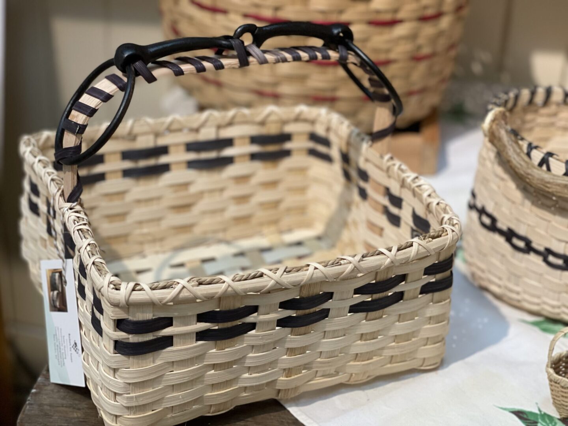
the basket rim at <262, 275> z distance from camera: 629 millimeters.
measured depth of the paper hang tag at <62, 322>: 711 millimeters.
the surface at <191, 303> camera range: 619 millimeters.
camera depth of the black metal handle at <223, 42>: 675 millimeters.
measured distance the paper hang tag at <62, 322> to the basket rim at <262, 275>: 176 millimeters.
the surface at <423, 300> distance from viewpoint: 701 millimeters.
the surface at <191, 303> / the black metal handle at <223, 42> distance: 188 millimeters.
